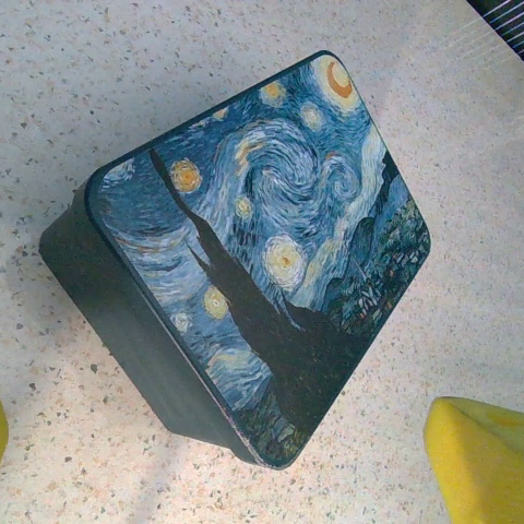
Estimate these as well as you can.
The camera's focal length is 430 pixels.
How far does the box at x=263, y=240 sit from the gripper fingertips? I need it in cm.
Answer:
9.2 cm
